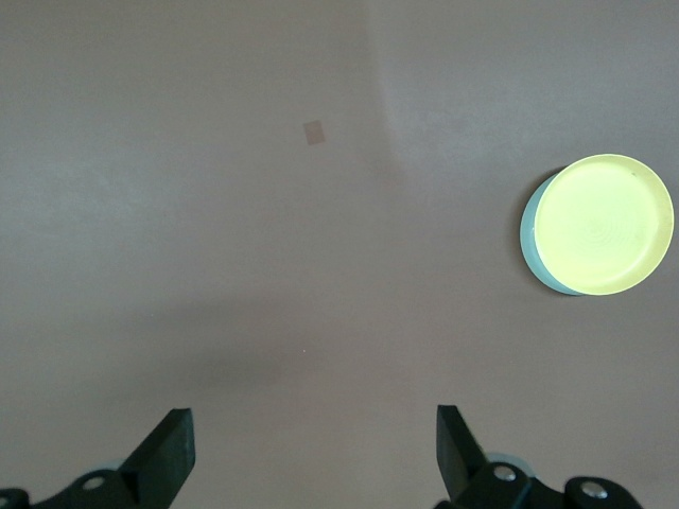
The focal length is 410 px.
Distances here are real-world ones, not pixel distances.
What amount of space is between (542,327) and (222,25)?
0.604 meters

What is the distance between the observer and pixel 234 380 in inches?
23.48

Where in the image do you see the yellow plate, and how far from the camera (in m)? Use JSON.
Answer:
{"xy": [603, 223], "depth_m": 0.557}

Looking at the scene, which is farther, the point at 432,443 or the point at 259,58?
the point at 432,443

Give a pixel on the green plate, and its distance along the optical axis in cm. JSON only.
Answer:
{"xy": [527, 237], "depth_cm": 55.8}

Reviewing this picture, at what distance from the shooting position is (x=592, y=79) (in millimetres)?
546

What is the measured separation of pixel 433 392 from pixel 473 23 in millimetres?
510

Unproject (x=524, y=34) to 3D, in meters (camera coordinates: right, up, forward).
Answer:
(0.240, 0.297, 0.539)

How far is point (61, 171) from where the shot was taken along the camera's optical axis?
0.560m

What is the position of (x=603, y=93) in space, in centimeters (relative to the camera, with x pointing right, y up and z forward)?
(35.0, 22.2, 54.8)

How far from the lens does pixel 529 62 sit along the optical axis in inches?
21.37

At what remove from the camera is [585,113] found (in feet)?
1.809

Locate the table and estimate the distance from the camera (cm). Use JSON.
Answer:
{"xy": [309, 423], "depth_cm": 60.4}

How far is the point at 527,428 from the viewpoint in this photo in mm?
605

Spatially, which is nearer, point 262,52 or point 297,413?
point 262,52

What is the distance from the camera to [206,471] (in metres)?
0.613

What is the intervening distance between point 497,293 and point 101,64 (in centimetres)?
62.4

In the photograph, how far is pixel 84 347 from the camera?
0.591 metres
